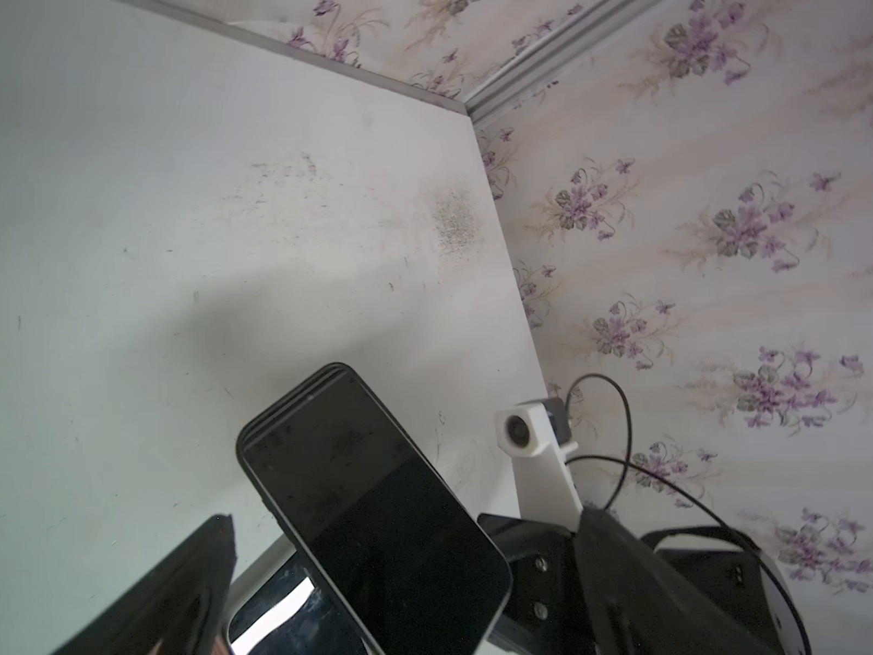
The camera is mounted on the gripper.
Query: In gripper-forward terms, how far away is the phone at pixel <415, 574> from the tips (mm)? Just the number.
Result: 41
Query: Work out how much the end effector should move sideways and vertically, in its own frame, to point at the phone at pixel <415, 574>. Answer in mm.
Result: right by 2 / down by 86
